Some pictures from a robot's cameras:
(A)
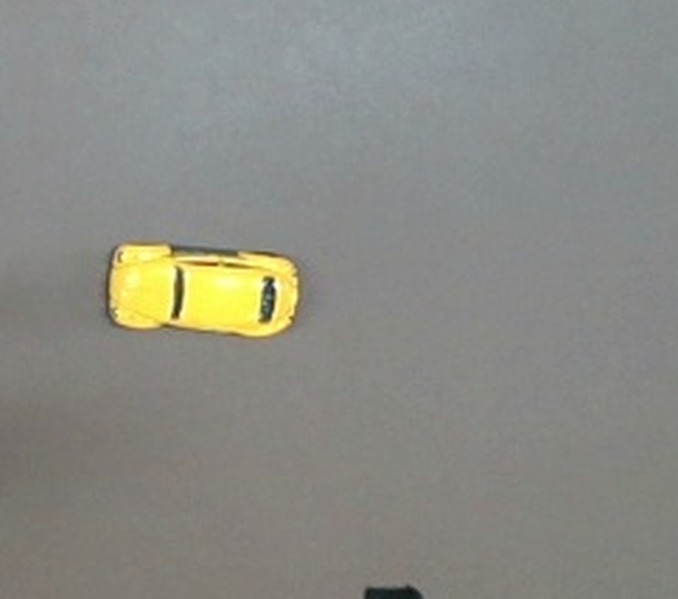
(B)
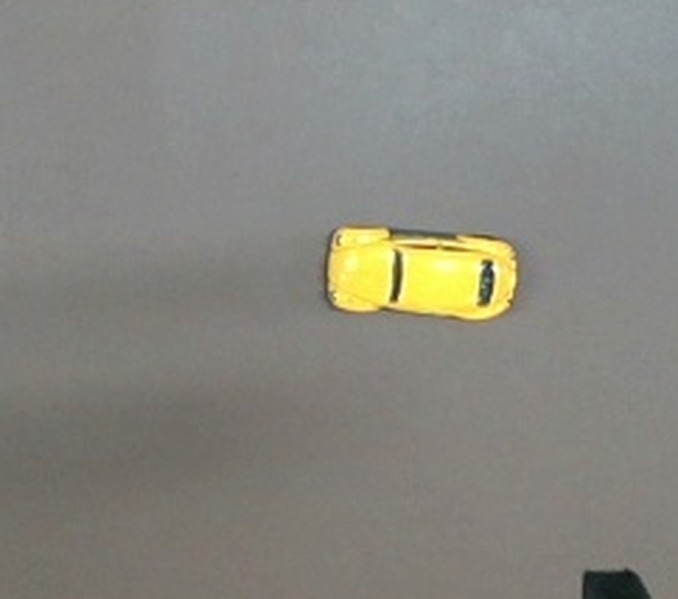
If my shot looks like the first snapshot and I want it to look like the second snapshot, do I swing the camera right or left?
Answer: left
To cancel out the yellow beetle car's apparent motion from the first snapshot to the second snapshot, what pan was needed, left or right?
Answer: right
